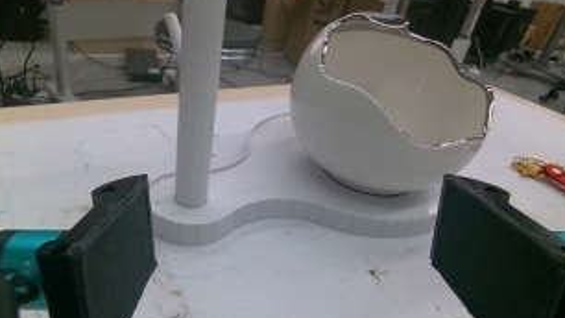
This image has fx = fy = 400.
**How wide does the white broken-egg bowl measure? Reply in plain English.**
About 121 mm.

**How far off is the white post at (x=198, y=85) from the white broken-egg bowl at (x=366, y=132)? Reply in plain English.**
Roughly 99 mm in a straight line.

**What's the range from the camera to the white broken-egg bowl? Reply in plain English.**
Looks like 231 mm.

